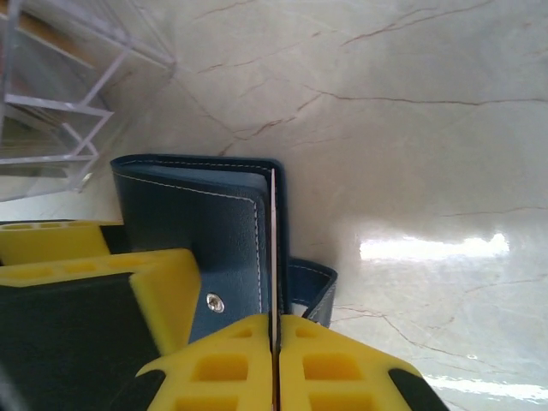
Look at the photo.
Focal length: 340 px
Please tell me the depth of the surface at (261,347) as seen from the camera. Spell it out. Three inches
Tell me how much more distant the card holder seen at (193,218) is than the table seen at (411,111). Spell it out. One inch
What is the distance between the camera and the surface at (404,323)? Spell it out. Five inches
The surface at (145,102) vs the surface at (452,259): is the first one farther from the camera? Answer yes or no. Yes
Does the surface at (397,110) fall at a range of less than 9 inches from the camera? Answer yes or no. Yes
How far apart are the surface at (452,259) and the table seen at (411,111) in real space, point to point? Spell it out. Two inches
